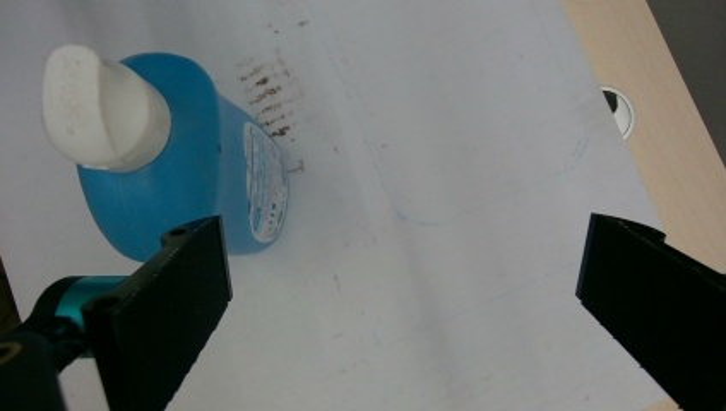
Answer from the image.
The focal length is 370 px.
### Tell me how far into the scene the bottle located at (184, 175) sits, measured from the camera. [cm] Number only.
13.2

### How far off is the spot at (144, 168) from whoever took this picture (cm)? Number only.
12.5

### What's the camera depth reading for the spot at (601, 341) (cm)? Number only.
29.3

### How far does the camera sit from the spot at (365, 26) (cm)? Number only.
31.0

